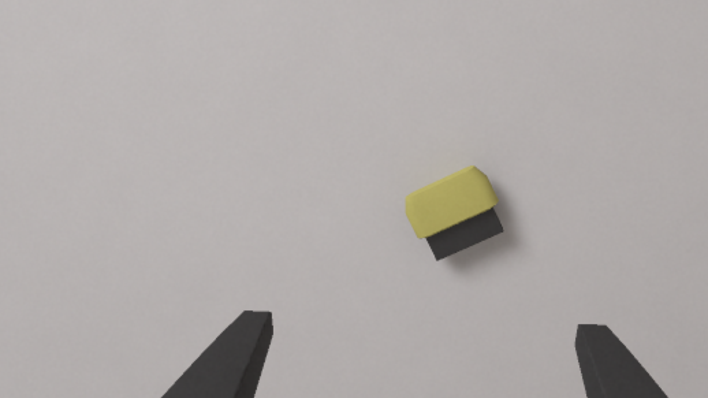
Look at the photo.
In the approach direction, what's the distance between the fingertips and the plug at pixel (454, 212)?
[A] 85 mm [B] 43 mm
A

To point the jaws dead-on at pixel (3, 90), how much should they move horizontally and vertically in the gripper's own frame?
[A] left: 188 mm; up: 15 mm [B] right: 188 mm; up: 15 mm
A

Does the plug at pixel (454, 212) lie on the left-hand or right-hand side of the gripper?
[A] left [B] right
B

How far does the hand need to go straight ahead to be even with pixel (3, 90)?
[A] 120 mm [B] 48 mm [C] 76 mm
A

